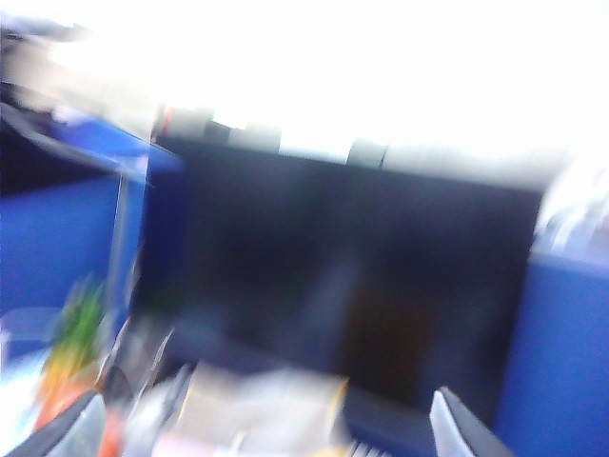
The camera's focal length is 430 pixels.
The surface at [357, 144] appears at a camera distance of 73.5 cm.
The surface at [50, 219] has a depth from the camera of 84.9 cm.
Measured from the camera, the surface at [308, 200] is 63.7 cm away.
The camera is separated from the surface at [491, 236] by 54.6 cm.
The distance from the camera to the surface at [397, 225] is 58.9 cm.
